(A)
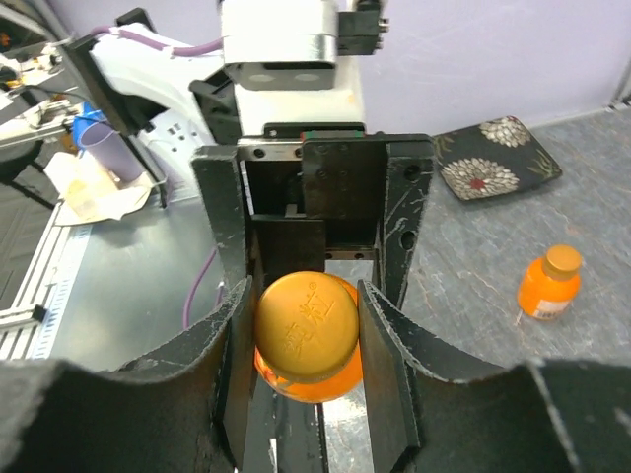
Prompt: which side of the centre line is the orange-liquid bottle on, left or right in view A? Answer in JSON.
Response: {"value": "right"}

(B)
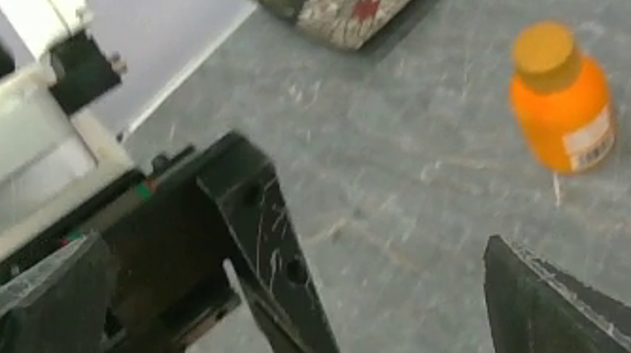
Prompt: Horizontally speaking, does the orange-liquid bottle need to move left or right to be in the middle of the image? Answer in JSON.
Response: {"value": "left"}

